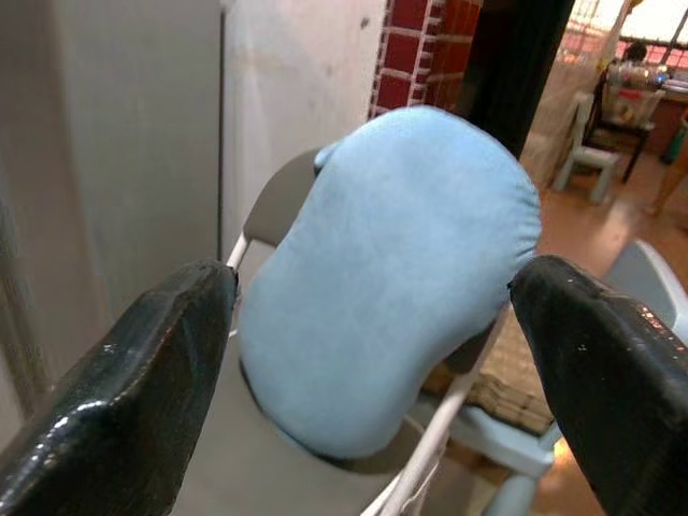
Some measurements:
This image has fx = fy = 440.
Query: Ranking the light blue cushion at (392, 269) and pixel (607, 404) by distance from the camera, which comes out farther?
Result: The light blue cushion at (392, 269).
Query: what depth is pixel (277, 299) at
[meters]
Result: About 0.580 meters.
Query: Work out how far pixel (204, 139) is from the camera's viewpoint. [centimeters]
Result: About 86.2 centimeters.
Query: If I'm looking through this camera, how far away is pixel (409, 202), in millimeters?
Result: About 502 millimeters.
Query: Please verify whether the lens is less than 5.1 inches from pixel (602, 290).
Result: Yes.
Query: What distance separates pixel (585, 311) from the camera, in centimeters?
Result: About 7.6 centimeters.
